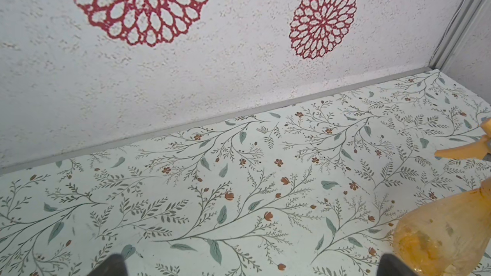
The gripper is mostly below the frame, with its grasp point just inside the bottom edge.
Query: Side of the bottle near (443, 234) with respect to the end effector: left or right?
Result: Easy: right.
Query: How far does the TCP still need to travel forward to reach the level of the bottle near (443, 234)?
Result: Still 16.9 centimetres.
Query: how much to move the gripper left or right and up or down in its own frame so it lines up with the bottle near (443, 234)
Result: It's 23.7 centimetres right and 18.1 centimetres down.
